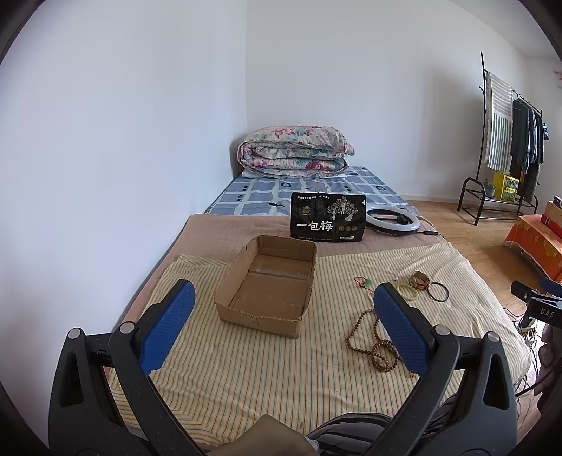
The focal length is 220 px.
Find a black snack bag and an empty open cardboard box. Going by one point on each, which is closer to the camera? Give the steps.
Black snack bag: at (327, 218), depth ≈ 65.1 cm
Empty open cardboard box: at (267, 284), depth ≈ 49.2 cm
Compare the depths: 49.2 < 65.1
Closer: empty open cardboard box
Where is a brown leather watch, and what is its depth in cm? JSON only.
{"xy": [420, 280], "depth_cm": 47.2}
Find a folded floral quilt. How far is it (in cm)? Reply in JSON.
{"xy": [295, 147], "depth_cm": 129.5}
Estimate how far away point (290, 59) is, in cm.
140.9
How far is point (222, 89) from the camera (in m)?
1.012
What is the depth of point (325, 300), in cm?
44.7
